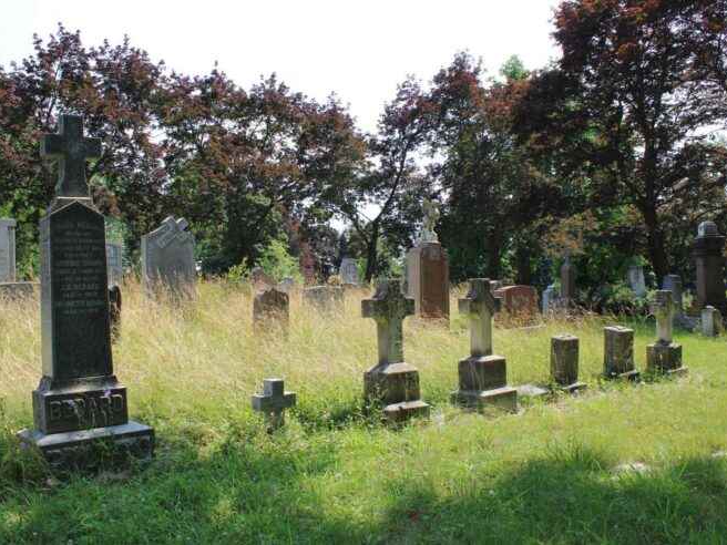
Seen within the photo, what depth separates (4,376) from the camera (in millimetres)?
5978

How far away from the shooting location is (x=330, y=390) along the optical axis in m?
6.61

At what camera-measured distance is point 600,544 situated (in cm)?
329

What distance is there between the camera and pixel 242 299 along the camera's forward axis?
11745mm

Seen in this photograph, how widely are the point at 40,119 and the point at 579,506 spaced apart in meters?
23.6

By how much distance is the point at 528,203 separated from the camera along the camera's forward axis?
853 inches

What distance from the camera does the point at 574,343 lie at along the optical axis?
315 inches

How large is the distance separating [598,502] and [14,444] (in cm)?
395

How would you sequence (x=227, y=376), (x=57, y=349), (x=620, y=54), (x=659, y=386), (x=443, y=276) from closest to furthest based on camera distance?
(x=57, y=349)
(x=227, y=376)
(x=659, y=386)
(x=443, y=276)
(x=620, y=54)

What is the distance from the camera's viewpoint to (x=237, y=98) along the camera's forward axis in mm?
28066

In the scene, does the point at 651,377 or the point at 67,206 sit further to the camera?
the point at 651,377

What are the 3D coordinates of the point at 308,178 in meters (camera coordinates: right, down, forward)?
(-2.53, -4.31, 29.73)

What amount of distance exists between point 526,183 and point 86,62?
18.2 metres

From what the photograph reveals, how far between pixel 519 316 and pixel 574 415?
731 cm

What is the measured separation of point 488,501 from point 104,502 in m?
2.34

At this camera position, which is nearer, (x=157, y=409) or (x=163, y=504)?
(x=163, y=504)

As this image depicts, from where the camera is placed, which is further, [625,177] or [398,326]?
[625,177]

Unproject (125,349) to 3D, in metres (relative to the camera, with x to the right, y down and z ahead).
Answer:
(-2.74, 0.89, 7.39)

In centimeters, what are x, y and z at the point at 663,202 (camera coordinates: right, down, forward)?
(944, -222, 2053)

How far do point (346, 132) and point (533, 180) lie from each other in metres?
8.67

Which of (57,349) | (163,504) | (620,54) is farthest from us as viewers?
(620,54)

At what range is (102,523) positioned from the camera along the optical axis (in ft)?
11.8

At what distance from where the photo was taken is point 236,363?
6954 mm
